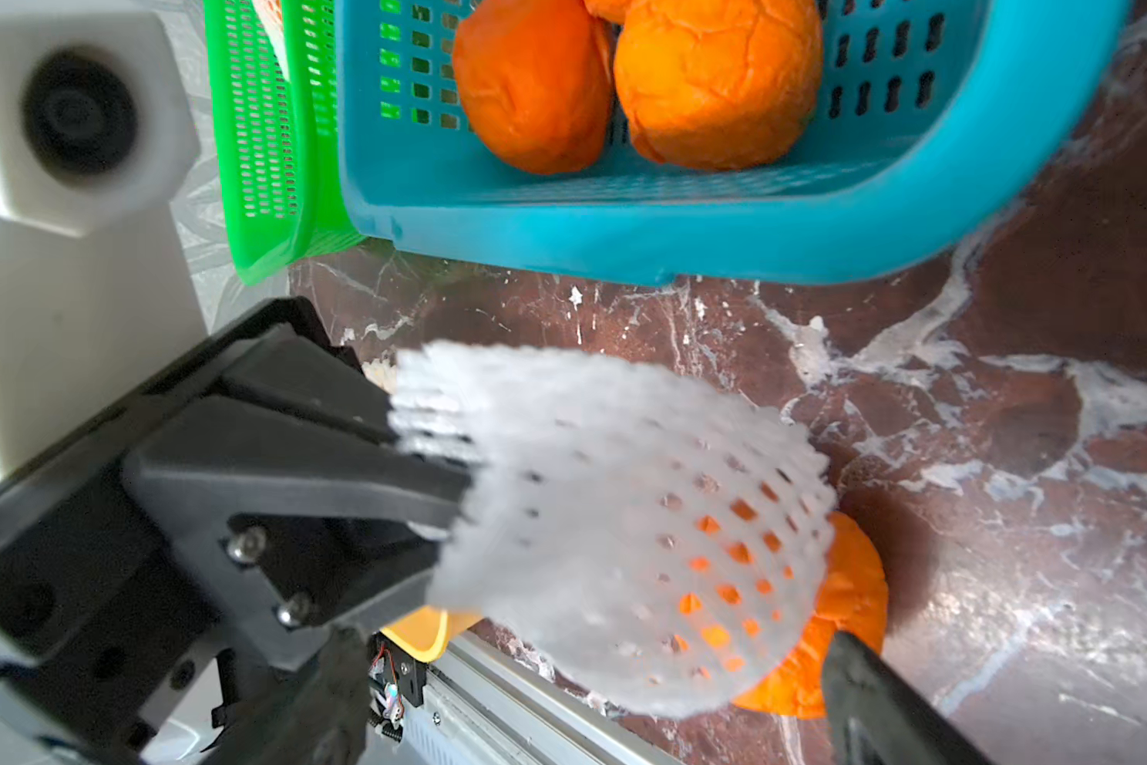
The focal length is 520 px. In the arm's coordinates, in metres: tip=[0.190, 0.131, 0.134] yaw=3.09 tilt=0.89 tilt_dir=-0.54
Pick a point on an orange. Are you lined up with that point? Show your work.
Orange: at (850, 611)
Spot straight below the gripper: (865, 486)
Gap right in the picture ≈ 0.009 m (as if seen from straight overhead; perspective puts the point's pixel left of the landing spot)
Gap up in the picture ≈ -0.026 m
Picture right, in the arm's axes = (cos(yaw), sin(yaw)) = (cos(3.09), sin(3.09)) = (-0.999, 0.052)
Picture up, in the arm's axes = (-sin(yaw), cos(yaw)) = (-0.052, -0.999)
Move = gap right * picture right + gap up * picture up = 0.009 * (-0.999, 0.052) + (-0.026) * (-0.052, -0.999) = (-0.008, 0.026) m
Target = tip + move = (0.190, 0.131) + (-0.008, 0.026) = (0.182, 0.157) m
Length of the move = sqrt((-0.008)^2 + 0.026^2) = 0.027 m
Lined up (within 0.02 m)? 0.027 >= 0.02, so no
